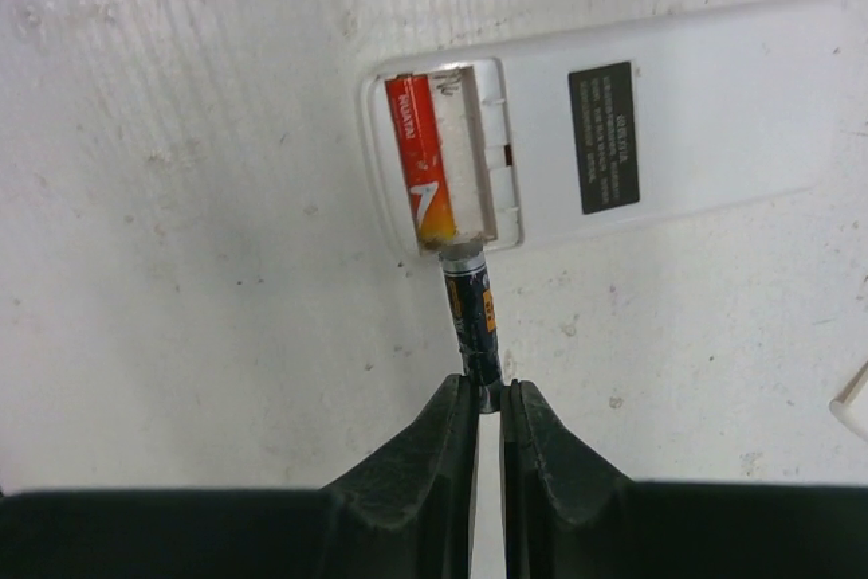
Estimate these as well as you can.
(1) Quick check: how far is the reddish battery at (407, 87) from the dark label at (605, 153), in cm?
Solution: approx. 5.4 centimetres
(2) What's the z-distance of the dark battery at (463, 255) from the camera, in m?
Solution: approx. 0.127 metres
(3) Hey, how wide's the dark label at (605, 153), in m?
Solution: approx. 0.016 metres
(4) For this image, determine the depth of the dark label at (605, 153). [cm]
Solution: approx. 15.4 centimetres
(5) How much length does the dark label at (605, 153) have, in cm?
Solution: approx. 3.6 centimetres
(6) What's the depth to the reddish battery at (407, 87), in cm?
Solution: approx. 14.0 centimetres
